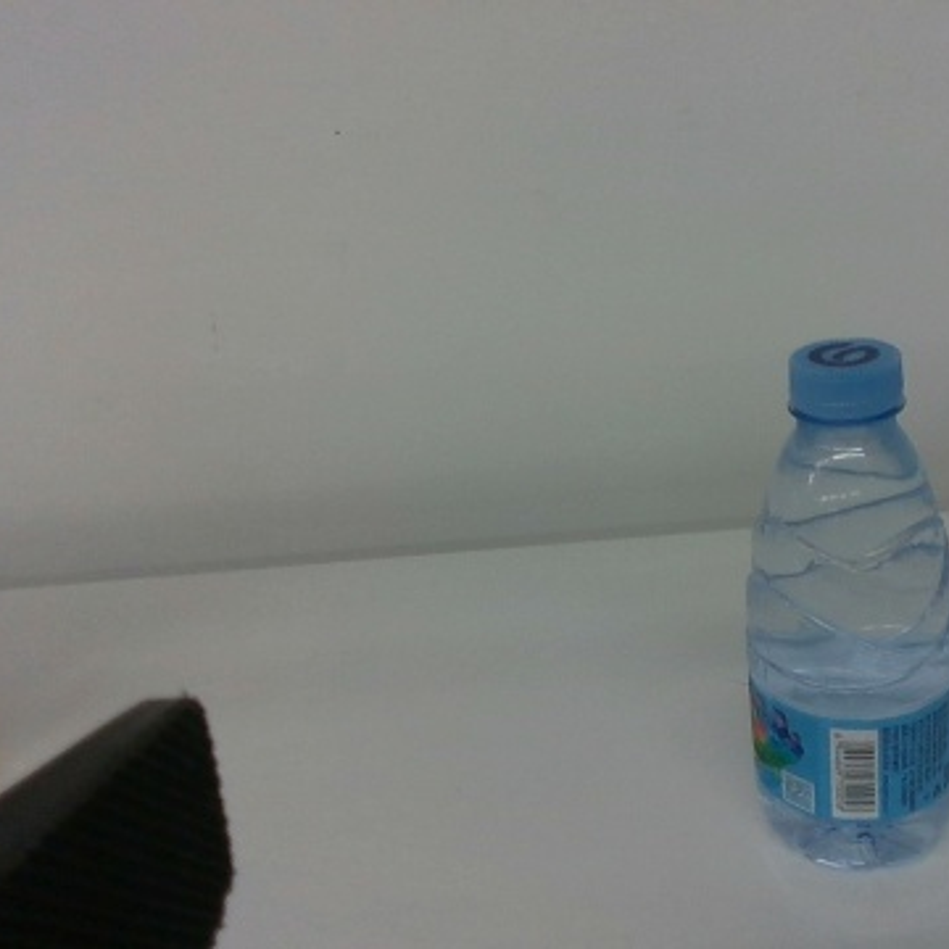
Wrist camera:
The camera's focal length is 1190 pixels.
How far from the tips of my gripper is the blue cap?
[A] 100.1 centimeters
[B] 45.6 centimeters
[C] 219.7 centimeters
[D] 20.8 centimeters
D
How far does the bottle at (852, 628) sit to either side of the jaws?
[A] left 5.2 centimeters
[B] right 5.2 centimeters
B
How far is the bottle at (852, 628) beyond where the jaws currently end, along the gripper axis?
[A] 19.8 centimeters
[B] 9.8 centimeters
A
